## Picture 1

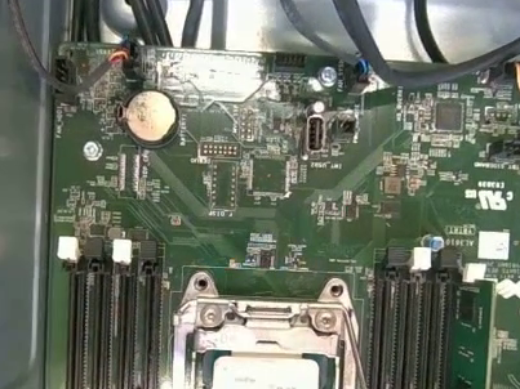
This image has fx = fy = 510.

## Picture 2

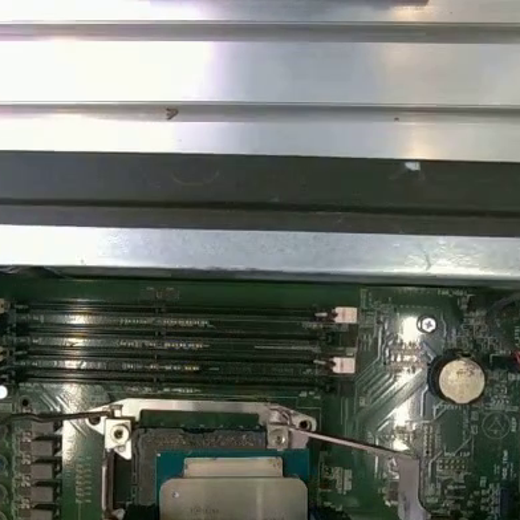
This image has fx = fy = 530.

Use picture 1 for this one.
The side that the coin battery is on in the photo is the left.
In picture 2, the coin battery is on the right.
